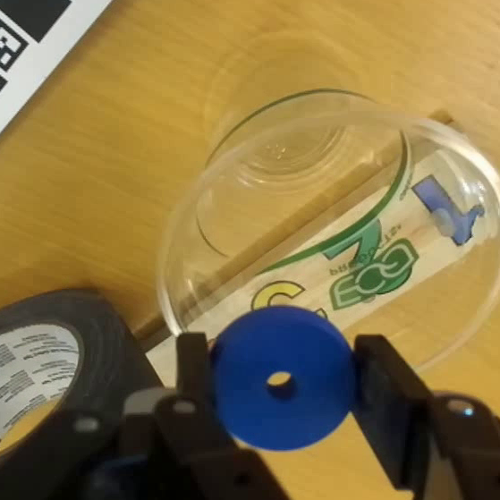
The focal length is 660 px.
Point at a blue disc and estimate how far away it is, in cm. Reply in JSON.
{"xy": [282, 339], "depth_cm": 15.8}
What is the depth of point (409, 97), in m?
0.26
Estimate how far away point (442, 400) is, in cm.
12.8
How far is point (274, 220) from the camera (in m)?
0.30
